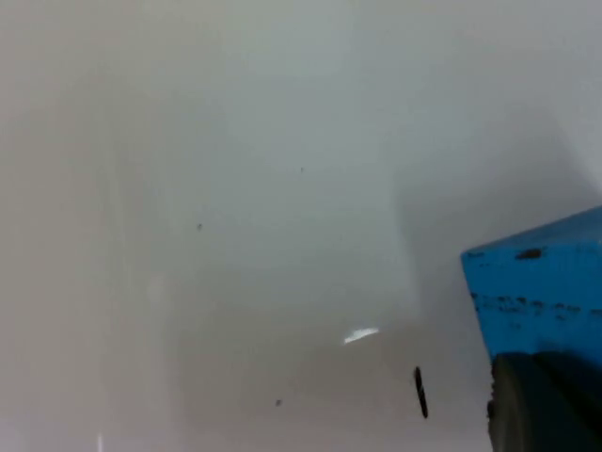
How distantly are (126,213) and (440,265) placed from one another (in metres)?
0.08

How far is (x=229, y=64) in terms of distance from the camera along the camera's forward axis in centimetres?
14.3

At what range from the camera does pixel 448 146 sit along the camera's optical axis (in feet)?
0.51

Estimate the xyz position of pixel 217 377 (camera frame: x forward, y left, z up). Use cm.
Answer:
(13.6, 2.0, -3.3)

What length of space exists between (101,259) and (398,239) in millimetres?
73

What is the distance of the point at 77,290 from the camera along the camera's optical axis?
0.13 meters

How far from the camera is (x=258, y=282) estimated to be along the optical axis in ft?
0.46

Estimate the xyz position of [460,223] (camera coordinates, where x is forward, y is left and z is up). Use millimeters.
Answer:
(154, -42, 3)

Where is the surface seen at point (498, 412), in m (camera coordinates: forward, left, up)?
(0.114, -0.038, -0.035)

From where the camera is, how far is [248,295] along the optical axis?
13.9 cm

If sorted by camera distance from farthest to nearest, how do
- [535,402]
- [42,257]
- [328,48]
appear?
1. [328,48]
2. [42,257]
3. [535,402]

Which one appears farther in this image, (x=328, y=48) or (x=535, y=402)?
(x=328, y=48)

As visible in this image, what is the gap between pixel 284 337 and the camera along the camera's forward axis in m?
0.14

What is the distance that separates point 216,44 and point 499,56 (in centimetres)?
7.8

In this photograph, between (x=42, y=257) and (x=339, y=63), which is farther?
(x=339, y=63)

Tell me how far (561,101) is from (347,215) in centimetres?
7.2

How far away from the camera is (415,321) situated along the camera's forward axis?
14.9 centimetres

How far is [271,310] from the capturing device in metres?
0.14

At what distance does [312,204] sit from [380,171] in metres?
0.02

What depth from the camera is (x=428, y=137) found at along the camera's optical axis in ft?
0.51

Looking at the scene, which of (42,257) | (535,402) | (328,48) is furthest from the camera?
(328,48)

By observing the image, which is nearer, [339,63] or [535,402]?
[535,402]

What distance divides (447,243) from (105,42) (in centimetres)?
9.8
